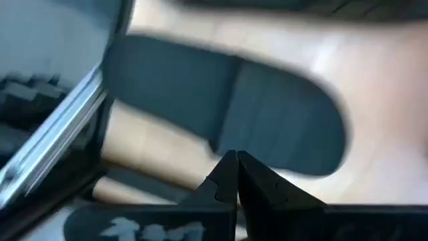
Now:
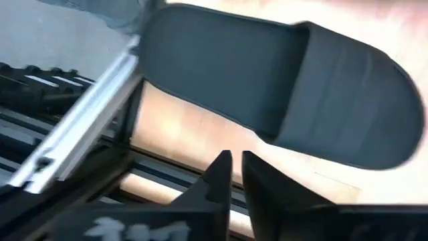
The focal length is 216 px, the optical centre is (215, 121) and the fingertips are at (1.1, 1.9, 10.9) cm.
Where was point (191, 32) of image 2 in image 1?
[149, 58]
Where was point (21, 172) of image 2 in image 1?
out of view
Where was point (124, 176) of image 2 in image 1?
[95, 184]
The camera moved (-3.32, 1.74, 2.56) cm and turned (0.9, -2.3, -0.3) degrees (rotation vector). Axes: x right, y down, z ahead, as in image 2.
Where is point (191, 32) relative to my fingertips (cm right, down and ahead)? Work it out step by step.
Match in image 1: (149, 58)
Lens distortion: small
Without the rotation = (149, 58) rotated by (-0.9, 2.3, 0.3) degrees = (159, 62)
Shift in x = 159 - 191 = -32 px
Pixels from centre = 159 - 215 = -56 px
Depth = (focal length × move right - pixels from centre × move ahead) / shift = (216 × (-3.32) - (-56) × 2.56) / (-32) = (-717.12 - (-143.36)) / (-32) = -573.76 / (-32) = 17.9 cm
Right of the camera = (x - centre x) × depth / focal length = (191 - 215) × 17.9 / 216 = -2.0 cm
Down from the camera = (y - centre y) × depth / focal length = (32 - 121) × 17.9 / 216 = -7.4 cm
Offset = (right, down, depth) - fingertips = (-2.0, -7.4, 17.9) - (1.1, 1.9, 10.9) = (-3.1, -9.3, 7.0) cm
Between the fingers? no
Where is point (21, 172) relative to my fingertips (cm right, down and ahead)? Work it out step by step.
Match in image 1: out of view, so can't triangulate
Depth ≈ 13.3 cm
Right of the camera ≈ -12.1 cm
Down from the camera ≈ 3.2 cm
Offset = (right, down, depth) - fingertips = (-12.1, 3.2, 13.3) - (1.1, 1.9, 10.9) = (-13.2, 1.3, 2.4) cm
Between the fingers? no
